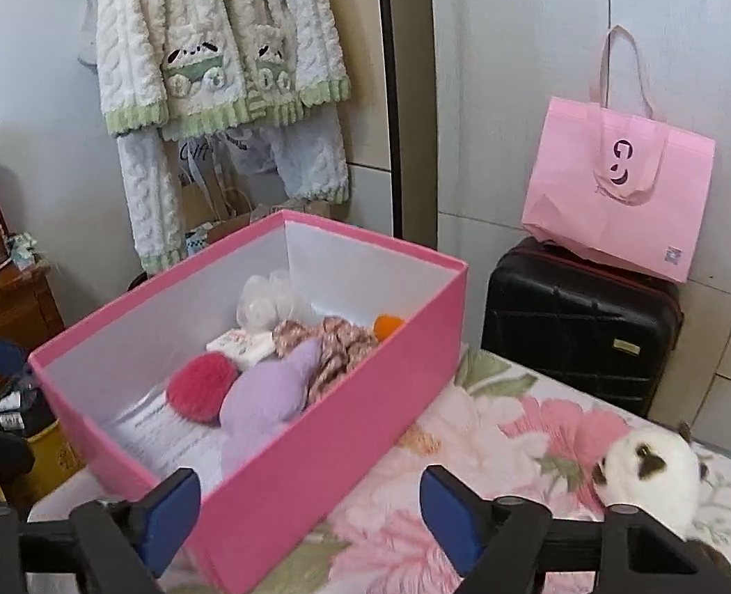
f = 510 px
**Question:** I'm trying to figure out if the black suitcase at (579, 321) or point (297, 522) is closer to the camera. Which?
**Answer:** Point (297, 522).

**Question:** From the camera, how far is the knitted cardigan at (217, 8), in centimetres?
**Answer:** About 90.5 centimetres.

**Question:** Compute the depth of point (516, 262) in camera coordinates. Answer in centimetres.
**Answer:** About 91.8 centimetres.

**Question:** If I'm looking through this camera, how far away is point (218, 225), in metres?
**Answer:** About 1.342 metres.

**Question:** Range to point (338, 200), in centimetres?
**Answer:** About 138.8 centimetres.

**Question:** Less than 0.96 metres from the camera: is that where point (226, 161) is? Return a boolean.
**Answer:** False

